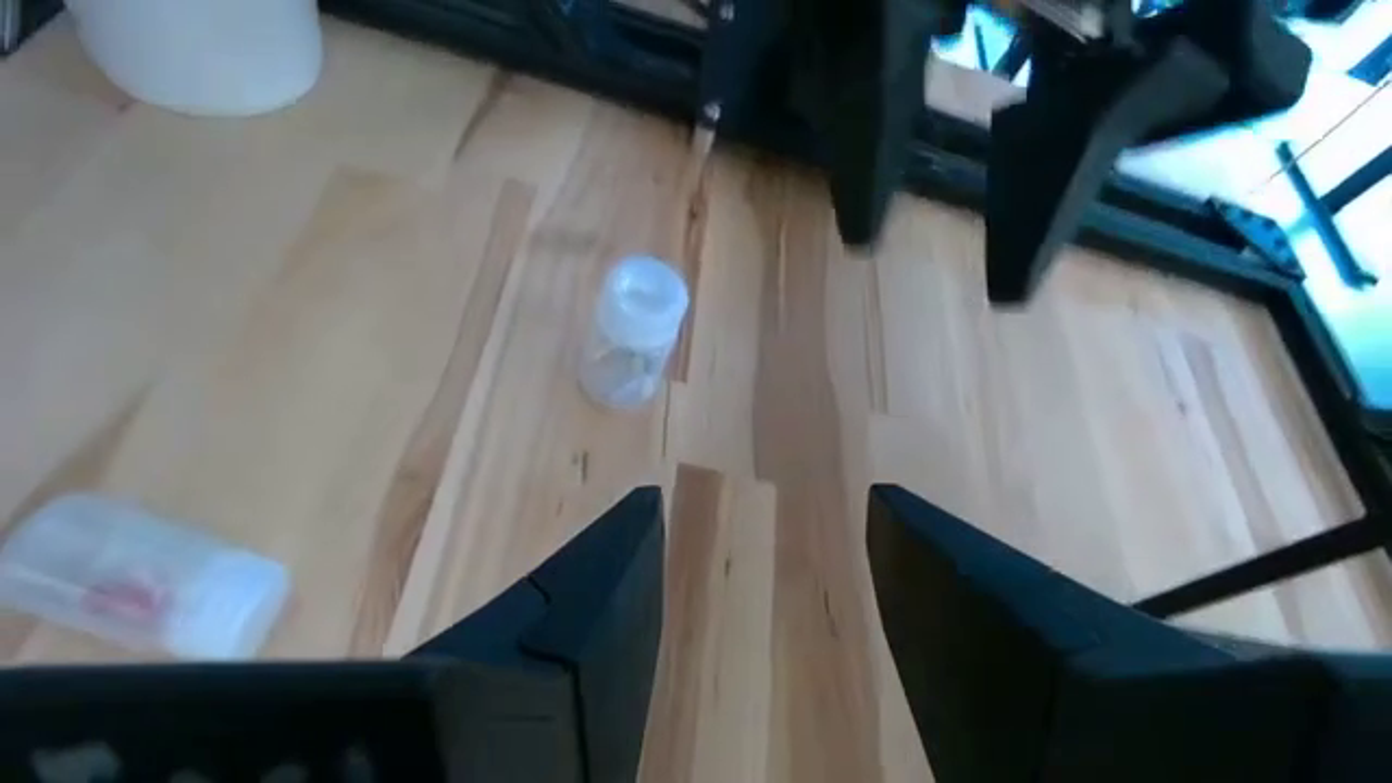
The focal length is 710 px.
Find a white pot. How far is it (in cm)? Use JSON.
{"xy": [214, 57], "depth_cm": 30.2}
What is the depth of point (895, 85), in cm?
17.7
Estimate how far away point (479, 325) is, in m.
0.303
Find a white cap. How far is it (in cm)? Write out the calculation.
Location: (644, 301)
Edges: (629, 345), (658, 259)
Size in pixels = sqrt((658 - 629)^2 + (345 - 259)^2) = 91 px
Physical size: about 3.5 cm
Depth = focal length * physical size / size in pixels = 710 * 3.5 / 91 = 27.3 cm
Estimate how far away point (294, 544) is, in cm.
23.5
